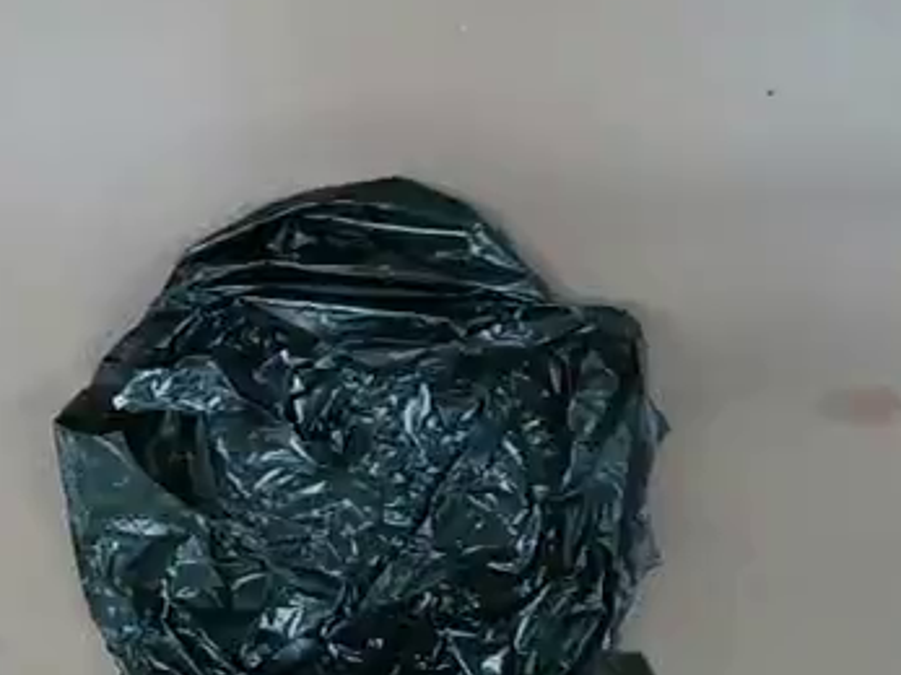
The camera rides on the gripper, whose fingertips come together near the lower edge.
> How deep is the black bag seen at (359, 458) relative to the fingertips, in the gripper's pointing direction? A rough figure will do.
41 cm along the approach axis.
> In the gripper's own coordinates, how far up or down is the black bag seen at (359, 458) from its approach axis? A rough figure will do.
Move the gripper 7 cm down.
